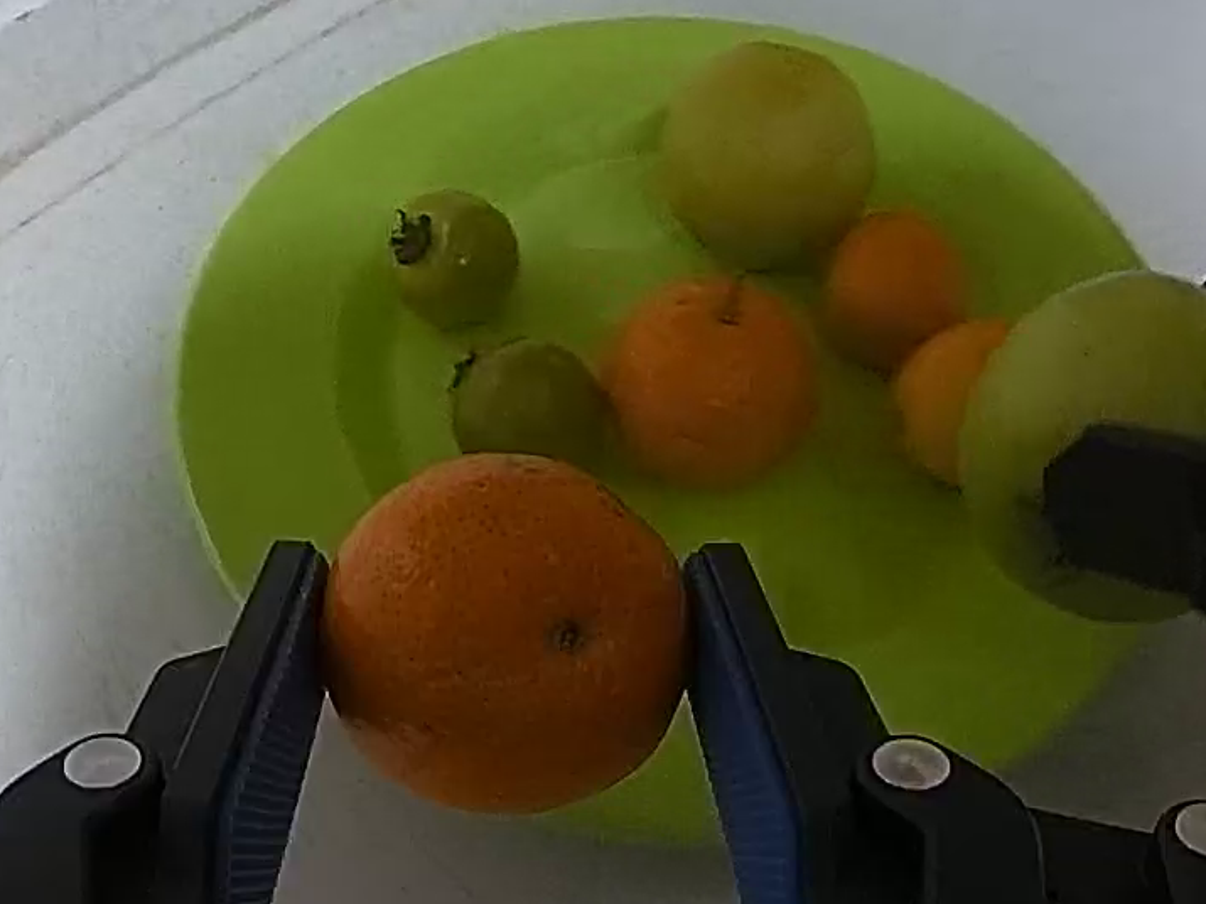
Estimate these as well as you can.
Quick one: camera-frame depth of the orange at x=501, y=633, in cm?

That's 9.8 cm.

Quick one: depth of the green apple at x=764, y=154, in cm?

That's 21.2 cm.

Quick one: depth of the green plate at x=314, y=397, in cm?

That's 20.8 cm.

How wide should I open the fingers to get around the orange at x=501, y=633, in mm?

Approximately 38 mm.

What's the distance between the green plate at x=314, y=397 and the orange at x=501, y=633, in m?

It comes to 0.117 m.

